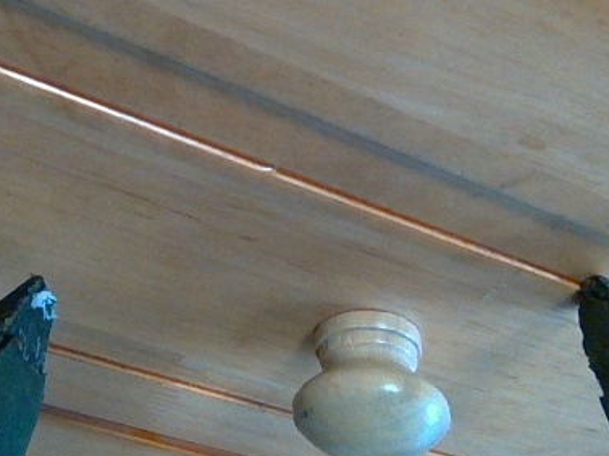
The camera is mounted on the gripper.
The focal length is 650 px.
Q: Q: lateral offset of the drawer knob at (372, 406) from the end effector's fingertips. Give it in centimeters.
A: 1.1 centimeters right
